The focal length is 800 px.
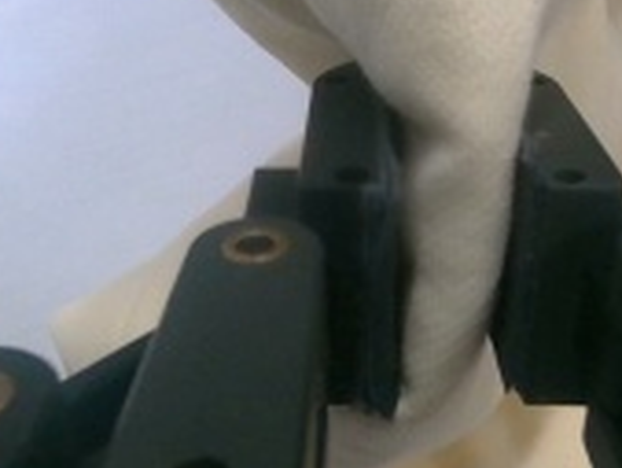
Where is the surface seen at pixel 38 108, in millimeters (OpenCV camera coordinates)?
(-84, -39, 254)

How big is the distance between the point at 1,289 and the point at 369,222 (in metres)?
0.16

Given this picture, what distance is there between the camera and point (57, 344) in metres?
0.20

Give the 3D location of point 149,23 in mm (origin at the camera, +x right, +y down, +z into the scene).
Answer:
(-54, -71, 273)

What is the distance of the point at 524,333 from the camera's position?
3.51 inches

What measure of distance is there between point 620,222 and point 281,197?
1.50 inches

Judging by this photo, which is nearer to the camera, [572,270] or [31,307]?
[572,270]

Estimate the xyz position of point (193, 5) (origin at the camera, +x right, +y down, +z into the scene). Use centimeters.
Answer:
(-4.0, -7.9, 27.8)

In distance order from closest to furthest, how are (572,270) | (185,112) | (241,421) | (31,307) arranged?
(241,421) → (572,270) → (31,307) → (185,112)

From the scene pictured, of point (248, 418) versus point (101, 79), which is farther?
point (101, 79)

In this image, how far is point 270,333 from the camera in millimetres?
68

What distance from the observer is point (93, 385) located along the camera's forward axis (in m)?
0.08

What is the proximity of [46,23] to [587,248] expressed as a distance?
23.5 cm

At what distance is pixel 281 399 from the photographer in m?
0.06

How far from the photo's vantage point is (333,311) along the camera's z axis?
8.8 centimetres

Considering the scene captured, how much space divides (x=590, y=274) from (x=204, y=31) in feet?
0.69

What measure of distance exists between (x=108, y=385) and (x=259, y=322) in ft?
0.06

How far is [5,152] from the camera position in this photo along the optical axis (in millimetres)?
245

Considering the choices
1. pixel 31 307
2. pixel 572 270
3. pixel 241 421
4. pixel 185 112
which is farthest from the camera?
pixel 185 112

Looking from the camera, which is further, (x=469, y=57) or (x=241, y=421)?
(x=469, y=57)

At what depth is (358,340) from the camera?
89mm

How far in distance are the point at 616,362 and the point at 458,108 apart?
0.106 ft

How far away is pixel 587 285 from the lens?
85 millimetres
